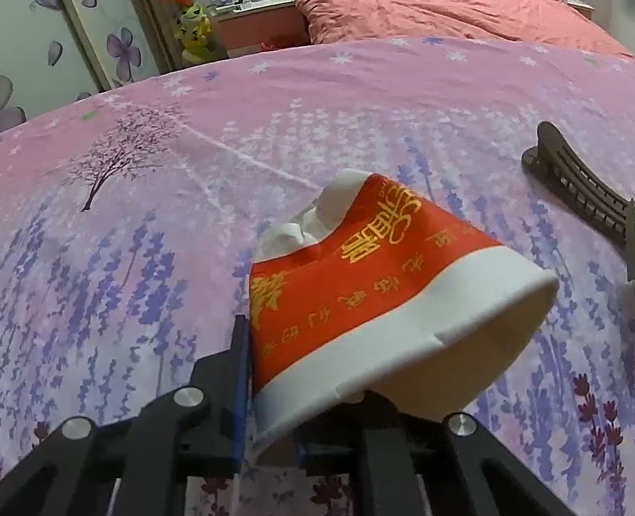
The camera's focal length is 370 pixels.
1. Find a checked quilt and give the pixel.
This image doesn't seem to have a checked quilt in it.
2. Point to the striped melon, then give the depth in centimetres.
I can't answer that: there isn't a striped melon in the photo.
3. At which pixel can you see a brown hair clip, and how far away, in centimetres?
(571, 178), 15.8 cm
